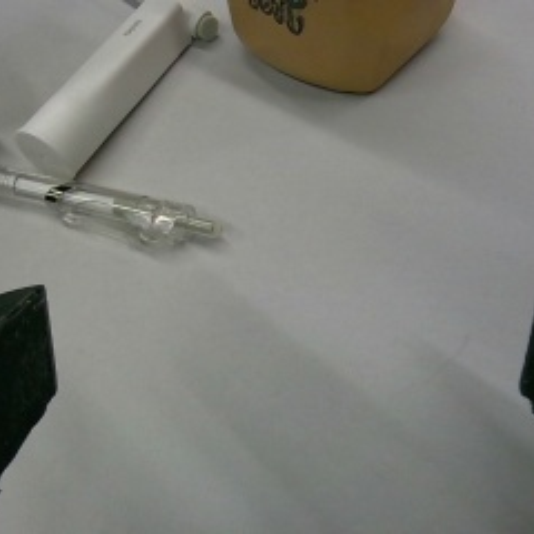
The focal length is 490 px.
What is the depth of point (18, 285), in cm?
16.2
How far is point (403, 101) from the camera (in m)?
0.17
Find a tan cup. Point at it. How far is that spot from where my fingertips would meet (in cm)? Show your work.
Where the fingertips would meet: pixel (279, 294), depth: about 11.2 cm
Tan cup: pixel (339, 43), depth: about 15.8 cm
Ahead = object depth - fingertip depth = 15.8 - 11.2 = 4.6 cm
Right of the fingertips: about 2.3 cm
Down from the fingertips: about -8.0 cm
Distance = sqrt(ahead^2 + right^2 + down^2) = sqrt(4.6^2 + 2.3^2 + (-8.0)^2) = 9.5 cm
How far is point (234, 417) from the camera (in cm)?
12.4
